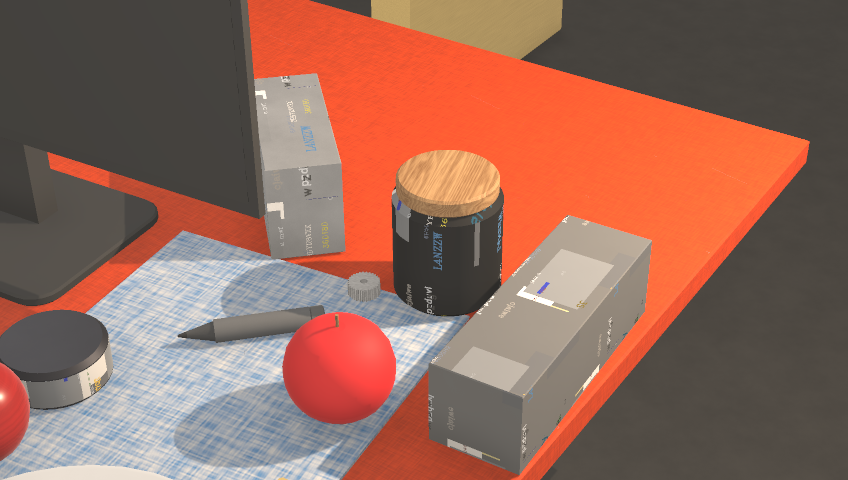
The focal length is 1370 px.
Tell me the distance from the viewpoint to the box at column 299, row 168. Answer in cm. Leave out the unit.
Answer:
113.2
Tell me the distance from the viewpoint to the gear at column 363, row 286. Answer in cm. Leave out the unit.
Answer:
112.5
Tell me the distance from the viewpoint to the spot at column 402, row 419. Answer in cm. Leave out the unit.
Answer:
101.1
Tell me the distance from the viewpoint to the jar at column 447, row 232. Answer in cm. Leave out the unit.
Answer:
105.7
